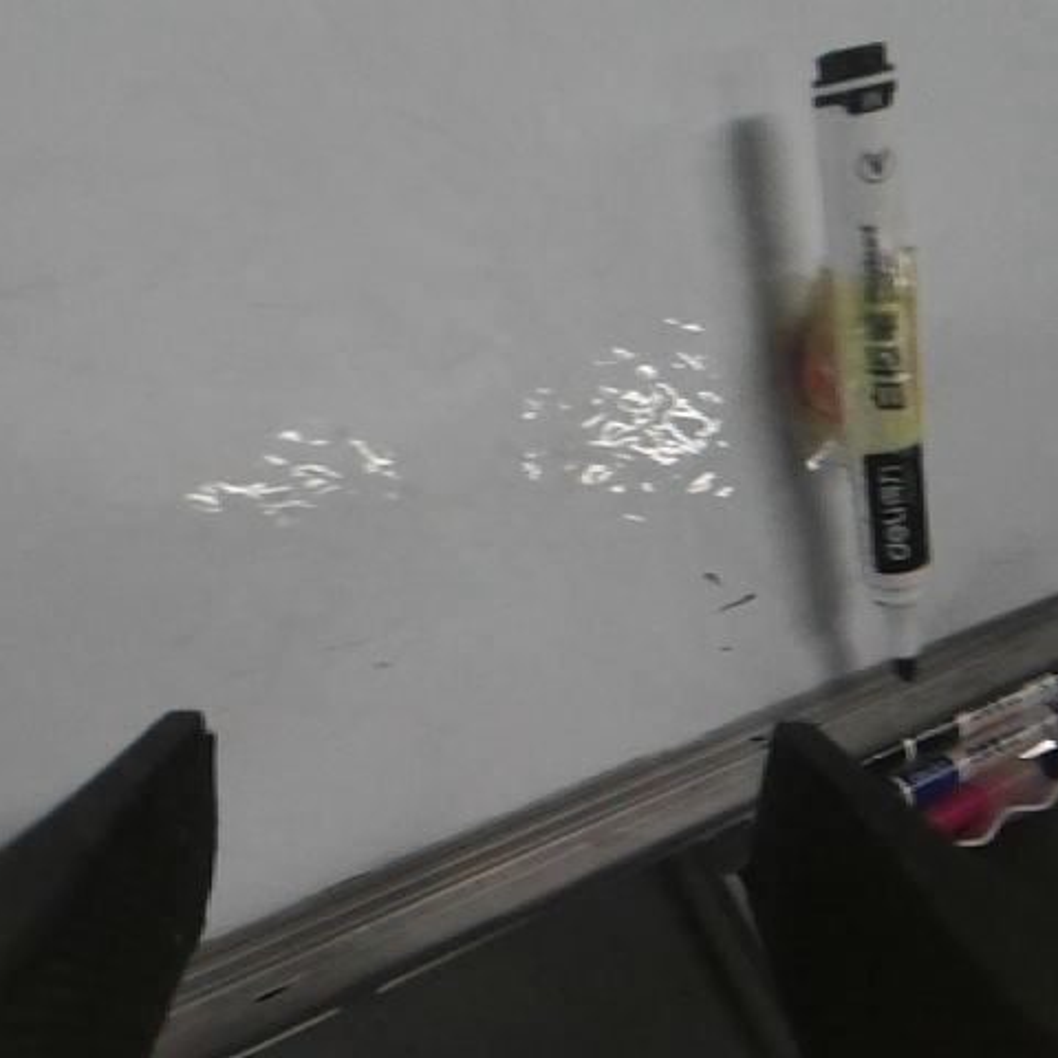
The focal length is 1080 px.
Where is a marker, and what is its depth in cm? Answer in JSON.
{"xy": [854, 93], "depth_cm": 20.5}
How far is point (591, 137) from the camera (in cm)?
21.4
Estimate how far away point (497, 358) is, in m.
0.211
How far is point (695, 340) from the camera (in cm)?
23.1
